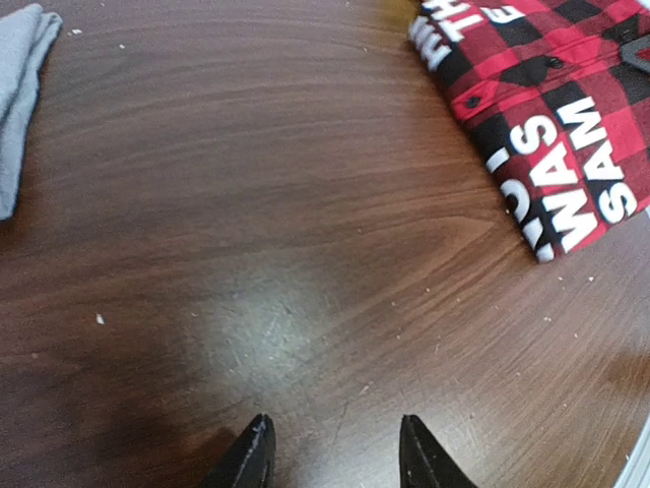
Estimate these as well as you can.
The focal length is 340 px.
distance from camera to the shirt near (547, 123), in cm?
22.6 centimeters

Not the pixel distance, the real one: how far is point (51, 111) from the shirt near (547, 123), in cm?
36.0 centimeters

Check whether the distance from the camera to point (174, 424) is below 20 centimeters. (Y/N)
Y

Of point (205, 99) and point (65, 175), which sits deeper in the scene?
Point (205, 99)

